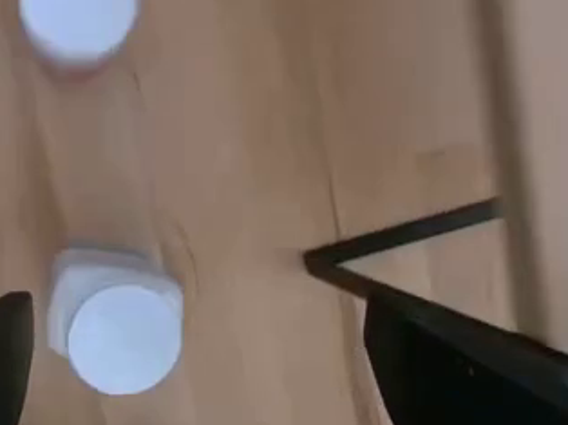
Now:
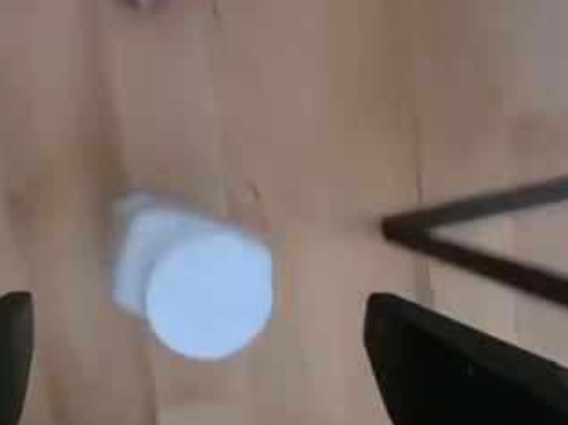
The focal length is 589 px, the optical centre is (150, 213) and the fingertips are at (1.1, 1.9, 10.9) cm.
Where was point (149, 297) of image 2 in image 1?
[72, 342]
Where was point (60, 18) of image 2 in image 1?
out of view
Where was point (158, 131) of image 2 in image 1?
[91, 187]
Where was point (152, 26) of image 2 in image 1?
[80, 95]
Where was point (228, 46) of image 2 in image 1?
[149, 108]
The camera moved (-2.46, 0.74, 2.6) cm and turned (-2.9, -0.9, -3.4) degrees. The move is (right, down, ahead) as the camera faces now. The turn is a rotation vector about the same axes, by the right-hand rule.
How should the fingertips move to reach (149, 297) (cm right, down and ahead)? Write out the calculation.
Match in image 1: (72, 342)
Lens distortion: small
With the camera's turn undone = (72, 342) rotated by (2.9, 0.9, 3.4) degrees = (76, 306)
Shift in x = 76 - 149 = -73 px
Pixels from centre = 76 - 150 = -74 px
Depth = (focal length · move right - pixels from centre · move ahead) / shift = (589 · (-2.46) - (-74) · 2.6) / (-73) = (-1448.94 - (-192.4)) / (-73) = -1256.54 / (-73) = 17.2 cm
Right of the camera = (x - centre x) · depth / focal length = (149 - 150) · 17.2 / 589 = 0.0 cm
Down from the camera = (y - centre y) · depth / focal length = (297 - 213) · 17.2 / 589 = 2.5 cm
Offset = (right, down, depth) - fingertips = (0.0, 2.5, 17.2) - (1.1, 1.9, 10.9) = (-1.1, 0.6, 6.3) cm
Is that point where the fingertips would close? no
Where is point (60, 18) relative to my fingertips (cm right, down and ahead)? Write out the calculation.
Match in image 1: out of view, so can't triangulate
Depth ≈ 23.0 cm
Right of the camera = (x - centre x) · depth / focal length = (60 - 150) · 23.0 / 589 = -3.5 cm
Down from the camera = (y - centre y) · depth / focal length = (18 - 213) · 23.0 / 589 = -7.6 cm
Offset = (right, down, depth) - fingertips = (-3.5, -7.6, 23.0) - (1.1, 1.9, 10.9) = (-4.6, -9.5, 12.1) cm
Is that point where the fingertips would close? no
